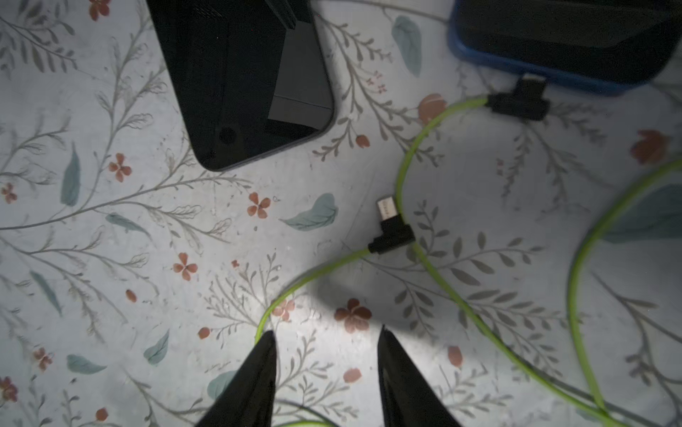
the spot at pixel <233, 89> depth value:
4.3 in.
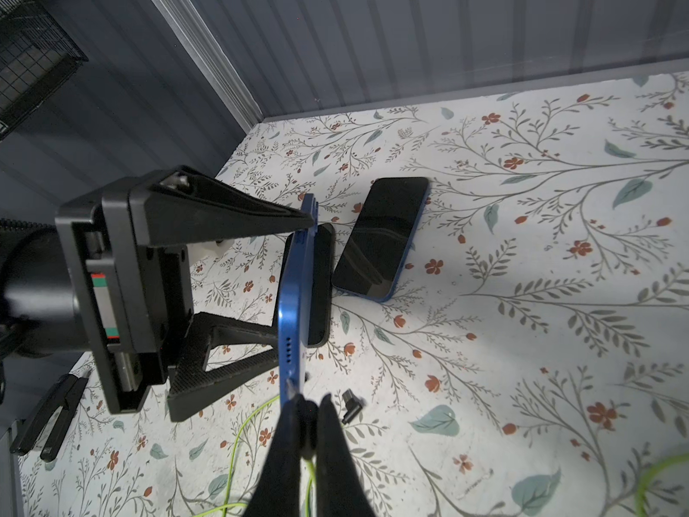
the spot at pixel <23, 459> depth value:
14.9 in.
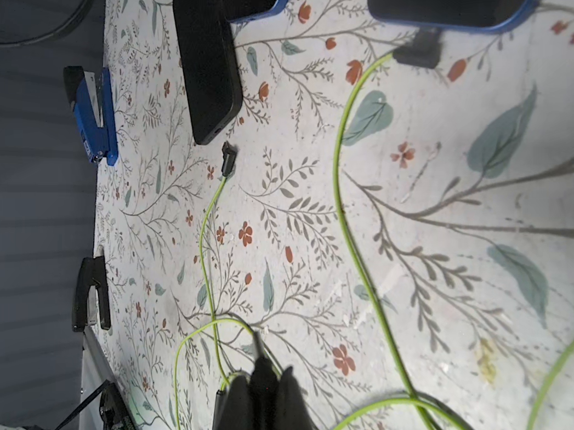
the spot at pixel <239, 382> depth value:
3.7 in.
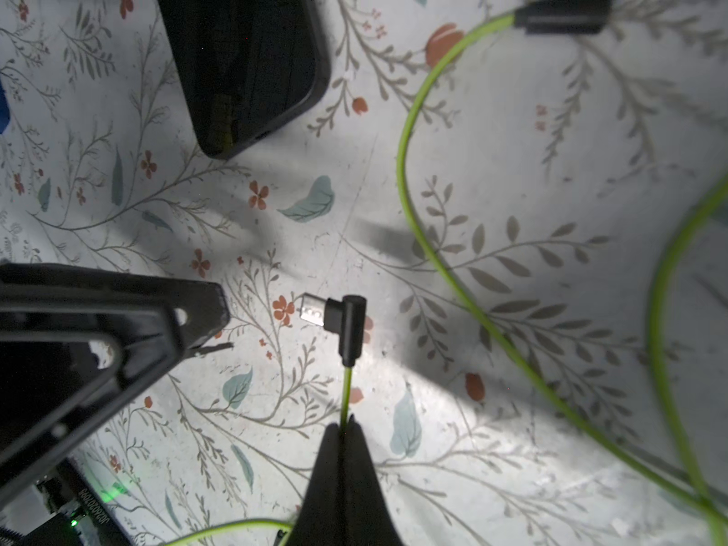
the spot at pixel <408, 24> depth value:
3.8 in.
